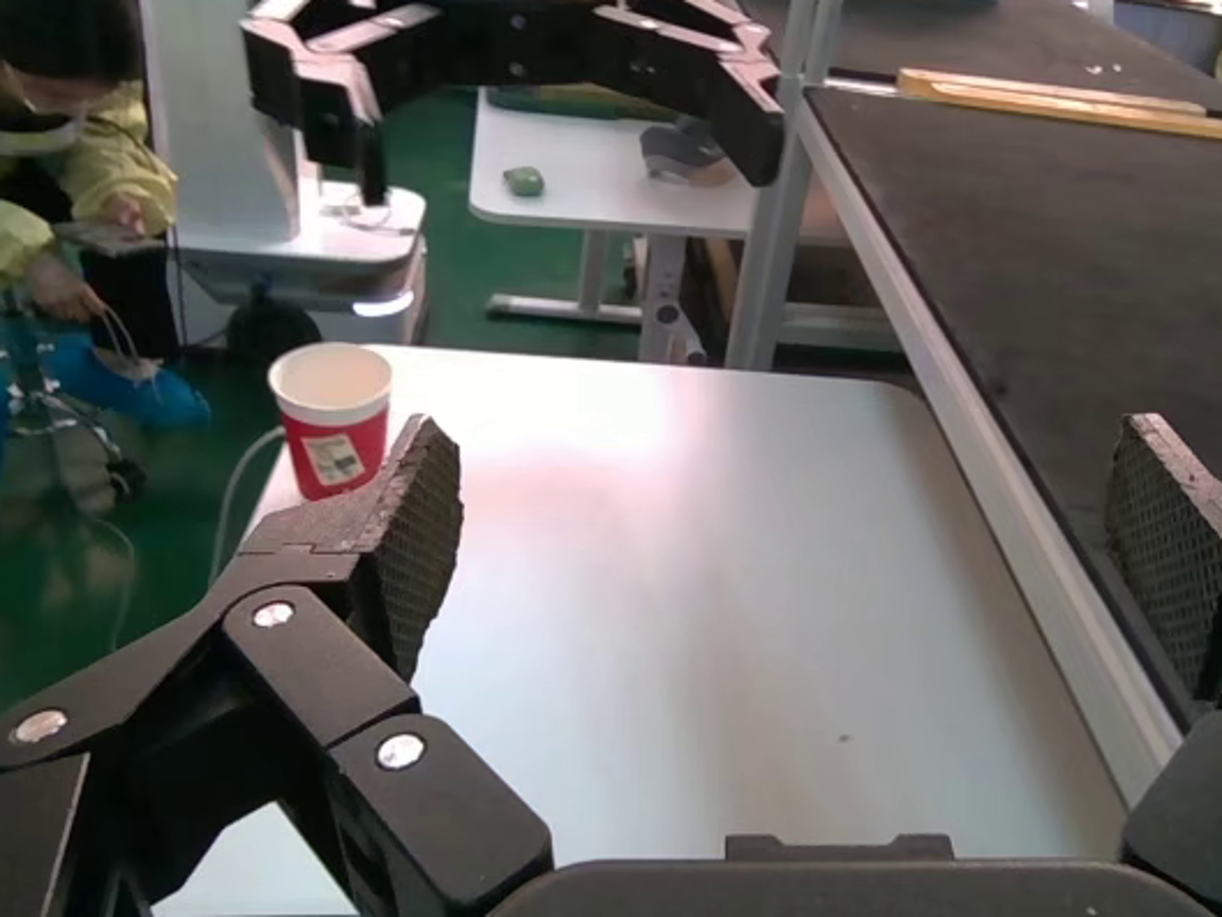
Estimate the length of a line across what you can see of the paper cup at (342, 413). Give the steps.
Actual size: about 7.7 cm
Edge pixels: (284, 430), (389, 401)
Apparent size = sqrt((389 - 284)^2 + (430 - 401)^2) = 109 px
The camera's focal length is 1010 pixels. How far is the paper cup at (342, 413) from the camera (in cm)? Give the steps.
Depth = focal length * actual size / apparent size = 1010 * 7.7 / 109 = 71.3 cm
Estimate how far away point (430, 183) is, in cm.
361.6
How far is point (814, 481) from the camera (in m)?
0.902
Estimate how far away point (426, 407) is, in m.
0.923
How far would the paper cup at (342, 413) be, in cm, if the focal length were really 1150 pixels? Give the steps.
Depth = focal length * actual size / apparent size = 1150 * 7.7 / 109 = 81.2 cm
